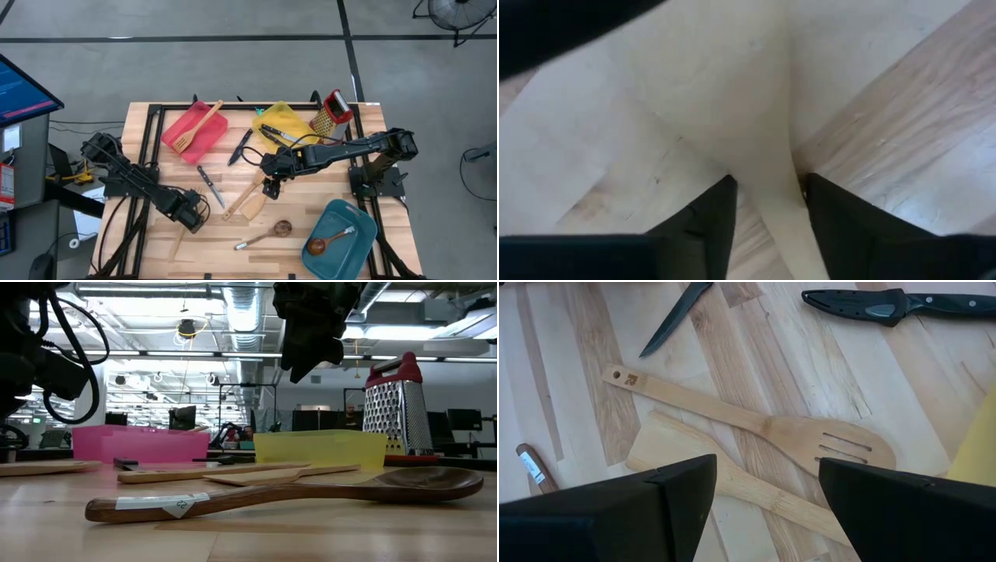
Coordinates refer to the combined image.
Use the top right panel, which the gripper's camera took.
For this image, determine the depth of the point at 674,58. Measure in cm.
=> 9.1
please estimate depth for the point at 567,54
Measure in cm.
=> 8.9
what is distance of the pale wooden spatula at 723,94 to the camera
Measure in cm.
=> 9.6
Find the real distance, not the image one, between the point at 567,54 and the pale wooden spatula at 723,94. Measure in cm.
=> 5.7
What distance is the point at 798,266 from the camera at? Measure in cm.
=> 13.0
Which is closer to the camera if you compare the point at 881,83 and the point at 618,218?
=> point at 881,83
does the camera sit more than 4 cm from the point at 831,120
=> yes
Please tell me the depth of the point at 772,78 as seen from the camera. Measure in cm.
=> 9.2
